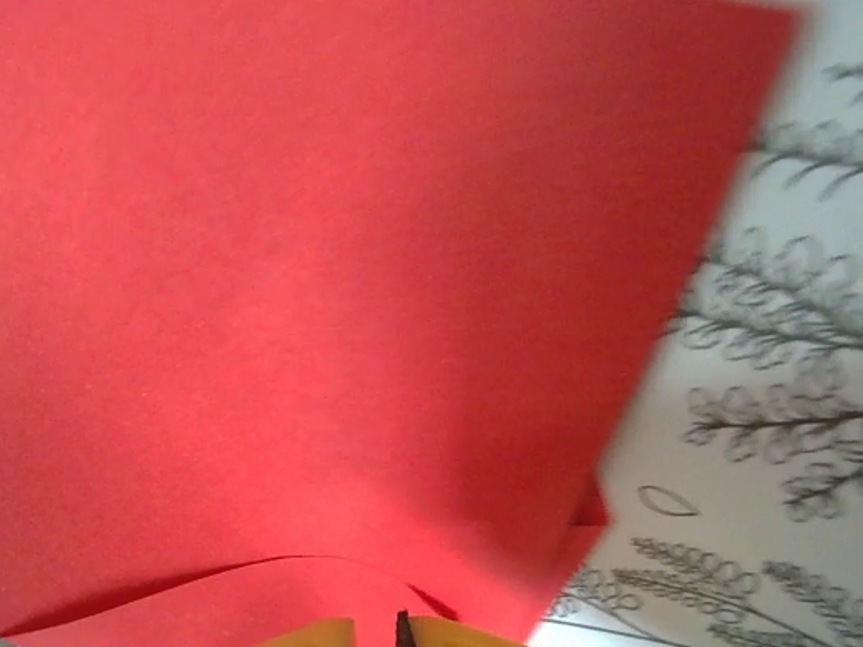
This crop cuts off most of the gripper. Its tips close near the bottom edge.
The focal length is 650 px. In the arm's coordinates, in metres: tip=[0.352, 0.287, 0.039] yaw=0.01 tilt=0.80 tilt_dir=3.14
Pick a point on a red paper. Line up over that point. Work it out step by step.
Red paper: pixel (326, 272)
Where the gripper would land: (473, 573)
Gap right in the image: about -0.025 m
Gap up in the image: about 0.047 m
Image right, in the arm's axes = (cos(yaw), sin(yaw)) = (cos(0.01), sin(0.01)) = (1.000, 0.010)
Image up, in the arm's axes = (-sin(yaw), cos(yaw)) = (-0.010, 1.000)
Move = gap right * image right + gap up * image up = -0.025 * (1.000, 0.010) + 0.047 * (-0.010, 1.000) = (-0.025, 0.047) m
Target = tip + move = (0.352, 0.287) + (-0.025, 0.047) = (0.327, 0.334) m
Length of the move = sqrt((-0.025)^2 + 0.047^2) = 0.053 m
Lined up before moving (within 0.02 m)? 0.053 >= 0.02, so no
